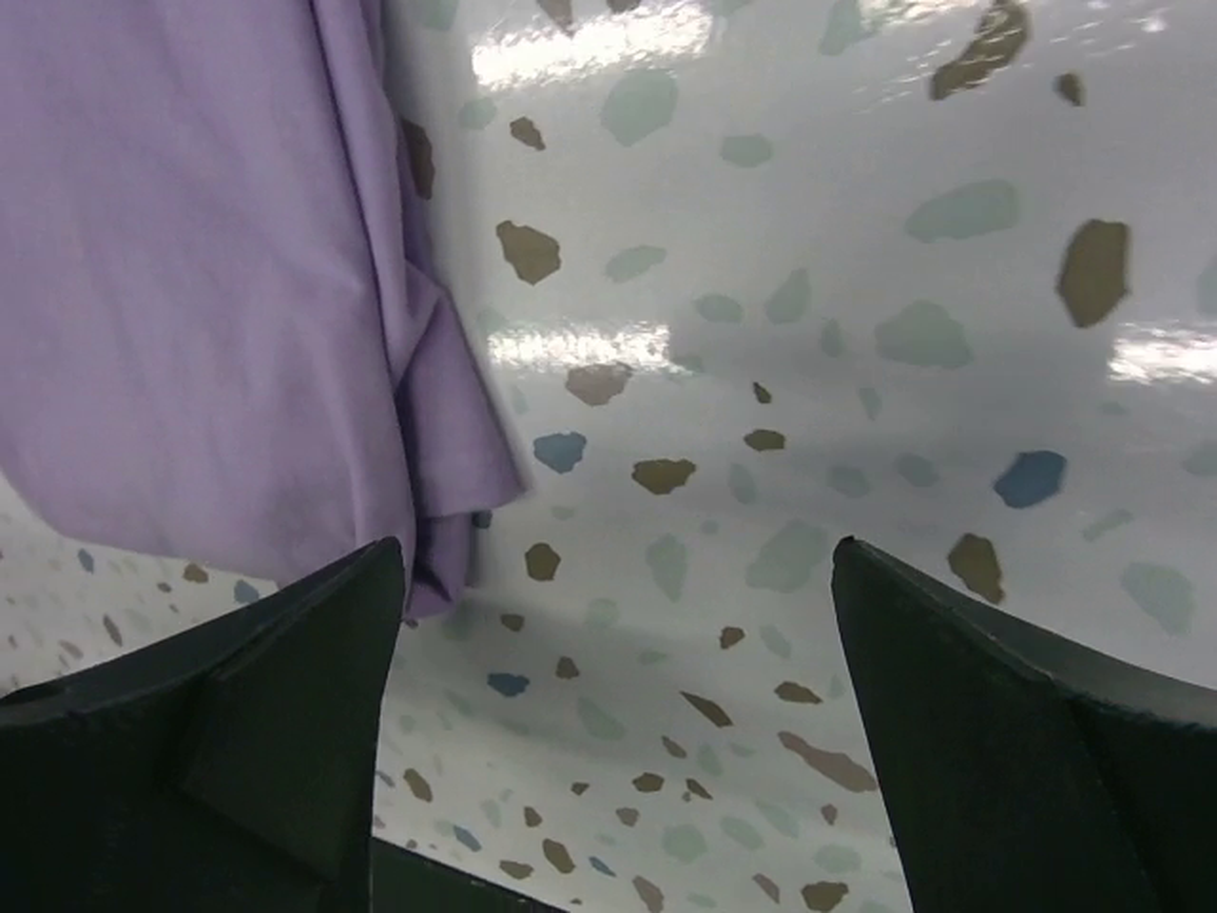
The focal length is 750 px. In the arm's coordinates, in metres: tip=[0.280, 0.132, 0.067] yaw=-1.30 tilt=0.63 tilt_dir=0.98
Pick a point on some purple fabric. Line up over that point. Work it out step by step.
Purple fabric: at (242, 390)
Going straight down, the gripper lands at: (714, 456)
Error right in the image ≈ -0.142 m
Error up in the image ≈ 0.007 m
Image right, in the arm's axes = (cos(yaw), sin(yaw)) = (cos(-1.30), sin(-1.30)) = (0.267, -0.964)
Image up, in the arm's axes = (-sin(yaw), cos(yaw)) = (0.964, 0.267)
Move = error right × image right + error up × image up = -0.142 × (0.267, -0.964) + 0.007 × (0.964, 0.267) = (-0.031, 0.139) m
Target = tip + move = (0.280, 0.132) + (-0.031, 0.139) = (0.249, 0.271) m
Length of the move = √((-0.031)² + 0.139²) = 0.142 m
Already lined up (within 0.02 m)? 0.142 ≥ 0.02, so no
